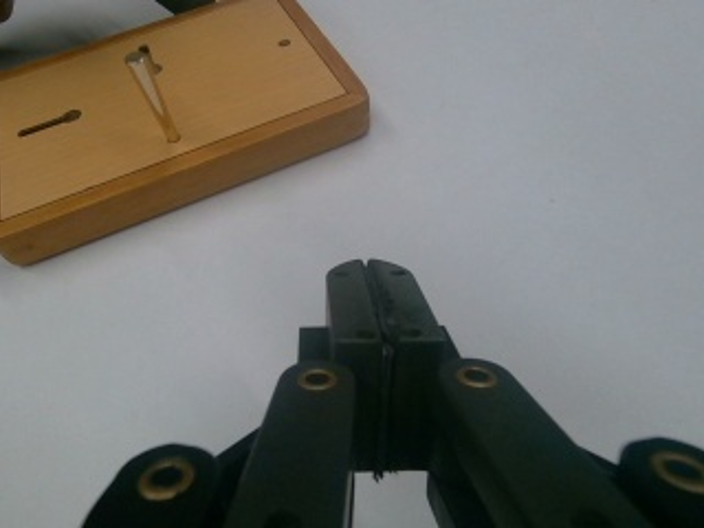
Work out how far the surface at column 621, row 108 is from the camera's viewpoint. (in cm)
Looks like 22.9cm.

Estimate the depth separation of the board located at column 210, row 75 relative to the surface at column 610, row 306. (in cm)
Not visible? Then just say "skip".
4.9cm, approximately.

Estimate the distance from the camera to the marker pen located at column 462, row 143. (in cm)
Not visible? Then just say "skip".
skip

